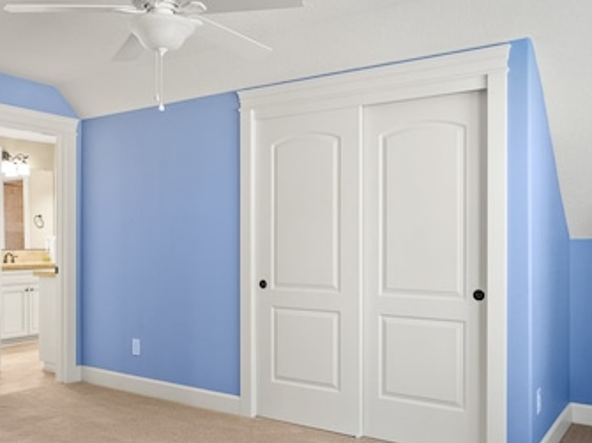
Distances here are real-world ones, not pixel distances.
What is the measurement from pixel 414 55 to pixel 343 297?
1.52 metres

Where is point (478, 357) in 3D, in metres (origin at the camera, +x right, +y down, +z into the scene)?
(1.02, 0.76, 3.43)

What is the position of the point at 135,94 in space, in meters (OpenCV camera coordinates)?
(-1.24, -0.98, 4.88)

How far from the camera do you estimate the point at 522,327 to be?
3.21m

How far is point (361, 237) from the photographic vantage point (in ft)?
12.6

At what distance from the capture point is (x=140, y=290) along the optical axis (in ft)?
16.4

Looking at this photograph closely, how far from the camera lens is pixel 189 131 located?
472cm

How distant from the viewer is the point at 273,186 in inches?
167

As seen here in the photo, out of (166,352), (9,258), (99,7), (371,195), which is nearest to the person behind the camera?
(99,7)

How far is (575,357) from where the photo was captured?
13.7 ft

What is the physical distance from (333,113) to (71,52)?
186cm

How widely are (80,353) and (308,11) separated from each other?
11.7 ft

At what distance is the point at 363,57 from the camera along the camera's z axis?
3736mm

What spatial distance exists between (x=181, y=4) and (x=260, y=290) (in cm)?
219

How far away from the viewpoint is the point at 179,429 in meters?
4.02

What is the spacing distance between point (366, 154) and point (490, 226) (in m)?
0.92

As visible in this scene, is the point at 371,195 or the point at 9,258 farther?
the point at 9,258

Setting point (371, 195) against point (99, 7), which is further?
point (371, 195)

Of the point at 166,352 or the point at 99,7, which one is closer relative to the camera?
the point at 99,7

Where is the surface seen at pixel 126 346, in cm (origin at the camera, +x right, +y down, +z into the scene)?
(-138, 103, 508)

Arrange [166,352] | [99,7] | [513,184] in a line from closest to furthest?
[99,7], [513,184], [166,352]

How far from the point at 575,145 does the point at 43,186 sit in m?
6.42

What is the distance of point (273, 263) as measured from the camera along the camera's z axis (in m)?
4.24
